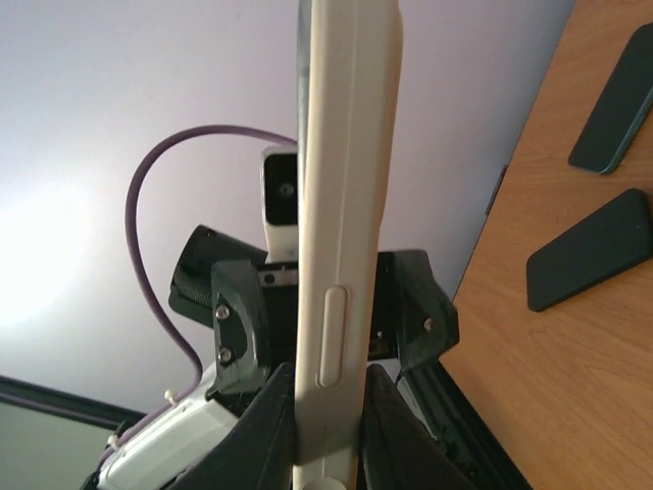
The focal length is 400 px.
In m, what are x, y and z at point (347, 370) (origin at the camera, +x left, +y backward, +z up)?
(-0.004, -0.069, -0.022)

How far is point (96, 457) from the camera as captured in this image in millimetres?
747

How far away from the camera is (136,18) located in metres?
0.584

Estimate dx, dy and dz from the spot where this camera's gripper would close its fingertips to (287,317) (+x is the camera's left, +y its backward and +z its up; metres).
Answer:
(0.024, -0.136, -0.011)

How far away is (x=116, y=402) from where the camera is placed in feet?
2.343

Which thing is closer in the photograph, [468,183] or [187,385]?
[468,183]

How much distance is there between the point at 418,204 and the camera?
0.669m

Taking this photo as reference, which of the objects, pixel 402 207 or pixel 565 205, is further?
pixel 402 207

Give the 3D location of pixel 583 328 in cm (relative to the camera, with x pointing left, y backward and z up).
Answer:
(-23.3, -35.8, -7.7)

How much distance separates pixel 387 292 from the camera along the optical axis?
22.5cm

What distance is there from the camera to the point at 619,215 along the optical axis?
13.61 inches

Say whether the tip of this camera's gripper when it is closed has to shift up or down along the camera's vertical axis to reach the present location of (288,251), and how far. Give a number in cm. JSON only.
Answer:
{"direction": "up", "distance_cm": 2.8}

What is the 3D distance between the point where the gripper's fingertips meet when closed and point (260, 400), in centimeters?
2.8

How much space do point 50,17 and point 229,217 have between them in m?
0.386

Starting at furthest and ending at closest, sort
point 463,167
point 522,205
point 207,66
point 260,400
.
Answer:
point 463,167
point 207,66
point 522,205
point 260,400

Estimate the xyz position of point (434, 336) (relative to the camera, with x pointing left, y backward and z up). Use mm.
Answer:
(-46, -171, -40)

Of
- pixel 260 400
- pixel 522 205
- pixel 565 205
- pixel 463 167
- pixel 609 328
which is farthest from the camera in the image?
pixel 463 167

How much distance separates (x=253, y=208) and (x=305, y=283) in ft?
1.982

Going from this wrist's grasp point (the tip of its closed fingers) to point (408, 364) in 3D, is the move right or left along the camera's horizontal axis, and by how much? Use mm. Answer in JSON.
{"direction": "right", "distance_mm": 40}

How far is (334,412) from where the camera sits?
7.0 cm

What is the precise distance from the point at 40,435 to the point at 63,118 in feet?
1.885

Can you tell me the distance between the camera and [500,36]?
624 millimetres

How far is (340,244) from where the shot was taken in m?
0.062

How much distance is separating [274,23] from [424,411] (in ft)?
2.036

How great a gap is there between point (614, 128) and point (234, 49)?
0.508 metres

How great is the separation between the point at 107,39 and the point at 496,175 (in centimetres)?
64.4

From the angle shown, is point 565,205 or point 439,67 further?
point 439,67
